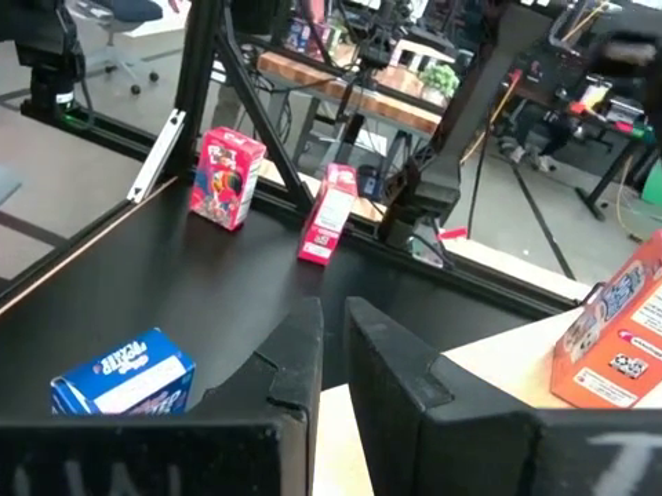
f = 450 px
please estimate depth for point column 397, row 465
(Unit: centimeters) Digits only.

7.0

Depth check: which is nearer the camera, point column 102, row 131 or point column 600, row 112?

point column 102, row 131

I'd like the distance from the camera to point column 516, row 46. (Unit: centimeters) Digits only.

53.5

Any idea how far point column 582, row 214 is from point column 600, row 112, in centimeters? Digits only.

86.9

